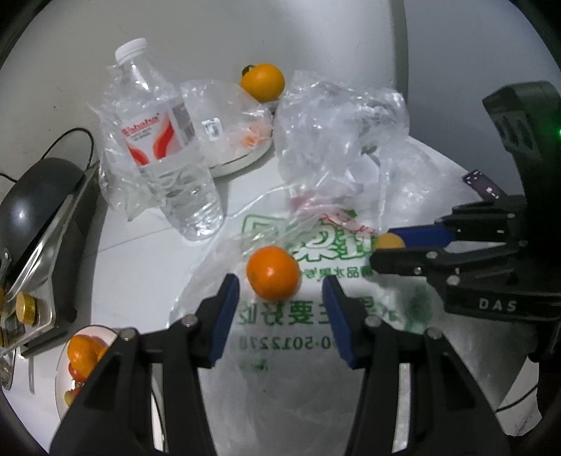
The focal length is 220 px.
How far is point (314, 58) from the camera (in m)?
0.461
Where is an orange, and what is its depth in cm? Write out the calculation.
Position in the image: (273, 273)
Opposite edges: (265, 246), (281, 300)
Span in pixels = √((281 − 265)² + (300 − 246)²) = 56 px
Actual span ≈ 4.2 cm
Distance from the camera = focal length × actual span ÷ span in pixels = 220 × 4.2 ÷ 56 = 16.5 cm
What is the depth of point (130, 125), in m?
0.135
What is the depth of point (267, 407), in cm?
11.4
